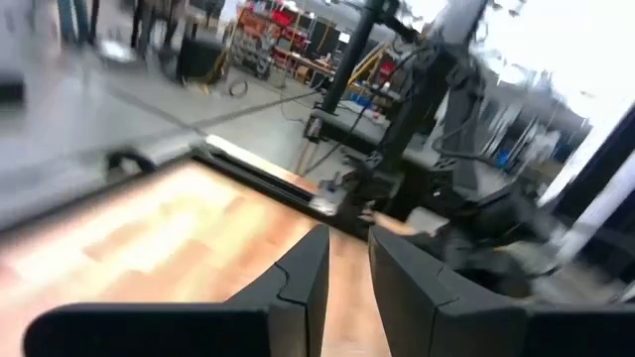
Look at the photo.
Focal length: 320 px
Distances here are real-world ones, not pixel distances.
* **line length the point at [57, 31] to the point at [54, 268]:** 4.32 m
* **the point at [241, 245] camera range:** 0.51 m
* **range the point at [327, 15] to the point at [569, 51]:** 3.21 m
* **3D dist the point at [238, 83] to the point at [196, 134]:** 2.27 m
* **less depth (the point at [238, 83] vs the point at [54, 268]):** The point at [54, 268]
